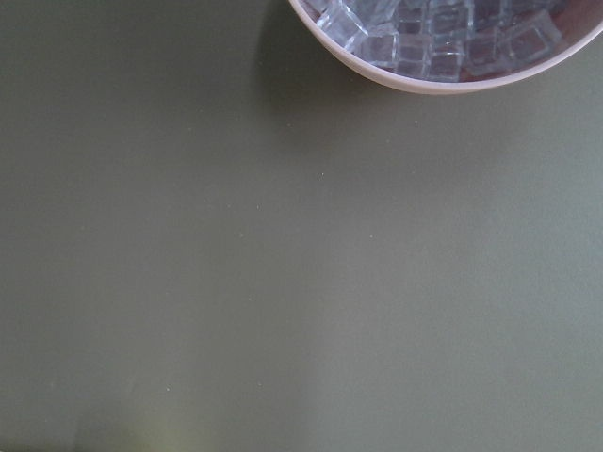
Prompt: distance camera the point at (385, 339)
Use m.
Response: approximately 0.318 meters

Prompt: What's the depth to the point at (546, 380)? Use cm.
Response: approximately 30.9 centimeters

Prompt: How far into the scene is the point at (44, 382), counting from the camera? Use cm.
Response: approximately 34.2 centimeters

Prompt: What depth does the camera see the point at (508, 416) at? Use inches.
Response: approximately 12.3 inches

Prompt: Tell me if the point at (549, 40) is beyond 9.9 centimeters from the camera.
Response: yes

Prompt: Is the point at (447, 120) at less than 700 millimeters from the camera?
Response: yes

